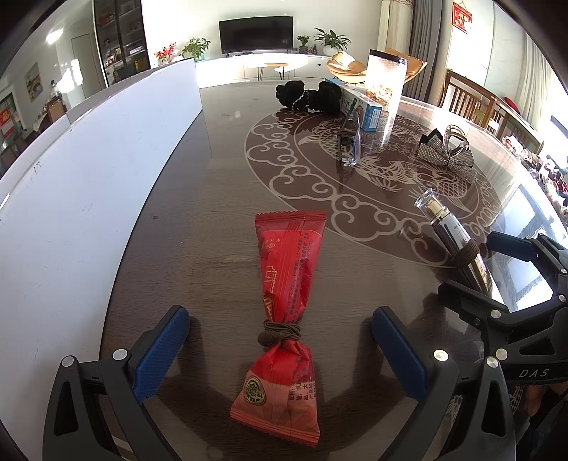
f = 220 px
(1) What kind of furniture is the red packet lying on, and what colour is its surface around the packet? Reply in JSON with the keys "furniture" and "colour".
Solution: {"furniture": "table", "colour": "dark brown"}
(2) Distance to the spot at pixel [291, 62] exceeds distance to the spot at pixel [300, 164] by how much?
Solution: 63.9 inches
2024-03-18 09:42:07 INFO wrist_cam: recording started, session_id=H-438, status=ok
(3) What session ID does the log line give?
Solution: The session ID is H-438.
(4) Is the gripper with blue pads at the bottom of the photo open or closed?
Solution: The gripper is open.
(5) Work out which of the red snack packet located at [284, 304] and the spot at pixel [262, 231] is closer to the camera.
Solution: the red snack packet located at [284, 304]
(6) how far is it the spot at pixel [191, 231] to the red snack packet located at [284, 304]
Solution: 3.8 inches
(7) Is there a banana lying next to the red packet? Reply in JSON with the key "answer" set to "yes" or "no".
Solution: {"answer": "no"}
